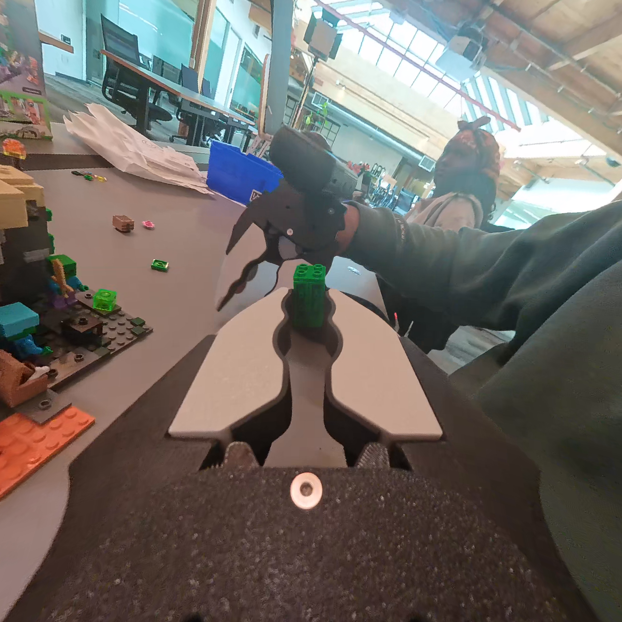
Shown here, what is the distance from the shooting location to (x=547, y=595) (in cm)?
3.8

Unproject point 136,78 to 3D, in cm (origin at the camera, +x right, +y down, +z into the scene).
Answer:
(-175.1, -233.2, 261.4)

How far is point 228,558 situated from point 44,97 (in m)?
0.689

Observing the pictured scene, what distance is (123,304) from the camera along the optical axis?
238 millimetres

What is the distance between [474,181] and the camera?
0.816m

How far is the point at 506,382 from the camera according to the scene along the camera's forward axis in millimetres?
246

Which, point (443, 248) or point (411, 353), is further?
point (443, 248)

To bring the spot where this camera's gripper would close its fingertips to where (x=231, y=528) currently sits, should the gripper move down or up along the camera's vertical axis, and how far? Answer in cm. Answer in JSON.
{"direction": "down", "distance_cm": 4.6}

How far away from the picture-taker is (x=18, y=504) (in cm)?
11.9

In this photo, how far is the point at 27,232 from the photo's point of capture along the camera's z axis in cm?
17.7

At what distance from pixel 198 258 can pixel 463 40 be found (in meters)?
4.881

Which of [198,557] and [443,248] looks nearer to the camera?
[198,557]

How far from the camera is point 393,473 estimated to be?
5.2 centimetres

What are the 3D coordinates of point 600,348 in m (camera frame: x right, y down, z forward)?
(0.223, 0.029, 0.201)

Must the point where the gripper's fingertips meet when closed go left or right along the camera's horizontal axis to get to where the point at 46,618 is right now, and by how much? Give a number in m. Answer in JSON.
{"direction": "left", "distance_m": 0.035}

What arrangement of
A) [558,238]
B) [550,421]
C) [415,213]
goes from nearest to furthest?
1. [550,421]
2. [558,238]
3. [415,213]

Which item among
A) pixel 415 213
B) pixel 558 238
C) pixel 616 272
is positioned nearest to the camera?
pixel 616 272

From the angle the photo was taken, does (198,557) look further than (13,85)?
No

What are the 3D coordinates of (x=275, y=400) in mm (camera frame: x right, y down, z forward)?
(-10, 24, 70)

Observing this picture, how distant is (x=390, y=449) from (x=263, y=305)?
72 mm

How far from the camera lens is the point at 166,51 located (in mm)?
4626

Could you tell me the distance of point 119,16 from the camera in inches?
164.18

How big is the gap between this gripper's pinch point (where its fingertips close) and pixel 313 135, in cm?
10.0

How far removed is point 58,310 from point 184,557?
0.236 meters

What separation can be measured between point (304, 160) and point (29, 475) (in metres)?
0.221

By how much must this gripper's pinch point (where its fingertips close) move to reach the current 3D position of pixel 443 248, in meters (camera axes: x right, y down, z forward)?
(0.186, -0.078, 0.220)

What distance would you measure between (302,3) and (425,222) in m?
6.710
